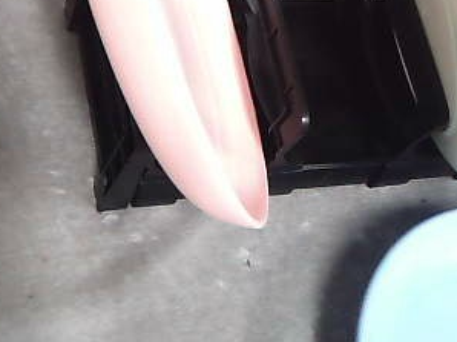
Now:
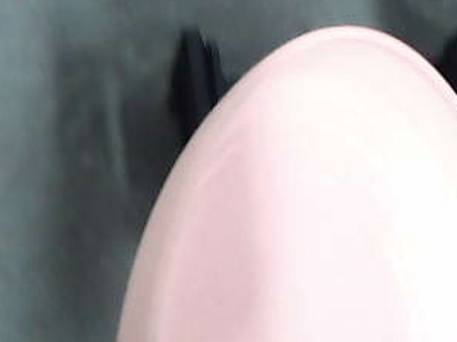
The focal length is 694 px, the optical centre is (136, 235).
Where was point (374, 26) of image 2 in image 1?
out of view
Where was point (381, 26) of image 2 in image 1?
out of view
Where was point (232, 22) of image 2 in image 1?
out of view
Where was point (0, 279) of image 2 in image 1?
out of view
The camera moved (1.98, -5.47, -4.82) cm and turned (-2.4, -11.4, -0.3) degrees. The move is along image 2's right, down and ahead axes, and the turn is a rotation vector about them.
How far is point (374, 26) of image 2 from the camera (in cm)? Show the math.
In image 1: out of view, so can't triangulate
Depth ~ 45.6 cm
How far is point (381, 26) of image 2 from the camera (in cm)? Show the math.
In image 1: out of view, so can't triangulate
Depth ~ 45.6 cm
